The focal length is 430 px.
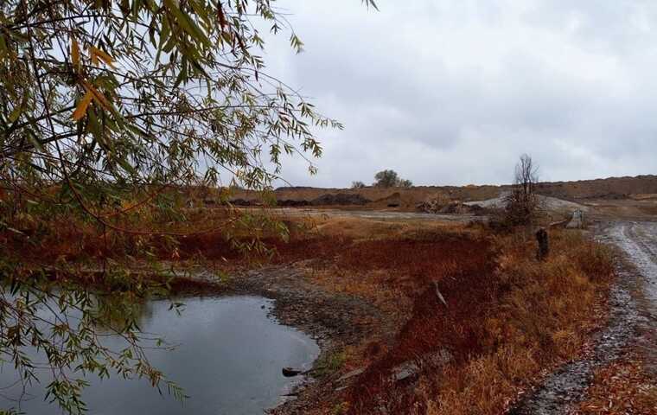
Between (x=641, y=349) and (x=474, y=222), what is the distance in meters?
20.2

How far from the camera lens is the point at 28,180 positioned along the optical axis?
119 inches

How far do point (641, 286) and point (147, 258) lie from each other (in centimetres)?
1056

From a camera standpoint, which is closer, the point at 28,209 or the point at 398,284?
the point at 28,209

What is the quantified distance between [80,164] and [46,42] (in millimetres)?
1060

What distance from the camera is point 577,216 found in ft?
82.3

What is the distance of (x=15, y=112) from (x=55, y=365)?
8.62 ft

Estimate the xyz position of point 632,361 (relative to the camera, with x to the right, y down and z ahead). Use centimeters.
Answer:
(402, 204, 572)

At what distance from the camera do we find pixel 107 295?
129 inches

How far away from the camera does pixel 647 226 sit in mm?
23953

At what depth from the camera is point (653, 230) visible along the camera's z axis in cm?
2147

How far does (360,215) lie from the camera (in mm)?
37375

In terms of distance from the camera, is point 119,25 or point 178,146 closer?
point 119,25

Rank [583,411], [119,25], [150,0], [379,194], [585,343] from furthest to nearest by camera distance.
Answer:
1. [379,194]
2. [585,343]
3. [583,411]
4. [119,25]
5. [150,0]

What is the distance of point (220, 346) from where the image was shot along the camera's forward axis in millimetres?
13641

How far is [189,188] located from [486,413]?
14.1ft

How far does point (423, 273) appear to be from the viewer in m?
18.2

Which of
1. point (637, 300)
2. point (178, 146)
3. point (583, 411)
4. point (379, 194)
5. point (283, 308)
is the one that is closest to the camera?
point (178, 146)

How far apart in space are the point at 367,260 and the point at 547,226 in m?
10.1

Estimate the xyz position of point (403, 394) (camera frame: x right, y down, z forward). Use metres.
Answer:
(1.15, 2.89, 6.68)

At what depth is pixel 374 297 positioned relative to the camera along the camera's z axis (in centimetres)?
1778

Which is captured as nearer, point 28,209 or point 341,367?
point 28,209

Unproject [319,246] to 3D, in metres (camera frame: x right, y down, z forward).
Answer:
(-0.55, 2.40, 26.45)
